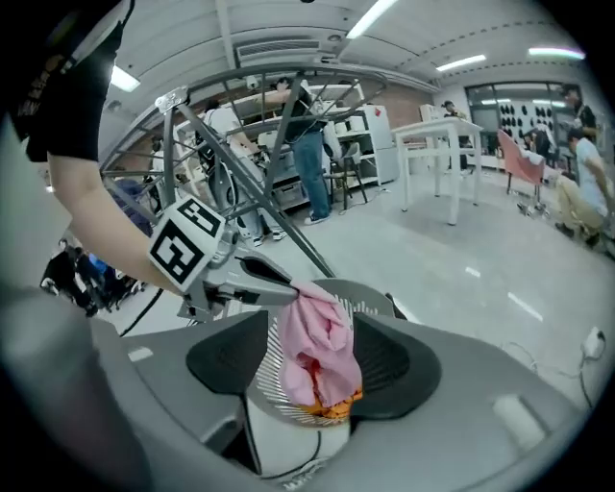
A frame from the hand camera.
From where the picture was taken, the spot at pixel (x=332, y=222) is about 1.562 metres away.
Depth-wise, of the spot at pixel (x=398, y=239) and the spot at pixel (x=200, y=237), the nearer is the spot at pixel (x=200, y=237).
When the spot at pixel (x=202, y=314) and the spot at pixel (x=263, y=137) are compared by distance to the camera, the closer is the spot at pixel (x=202, y=314).
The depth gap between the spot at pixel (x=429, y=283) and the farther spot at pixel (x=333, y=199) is 1.658 metres.
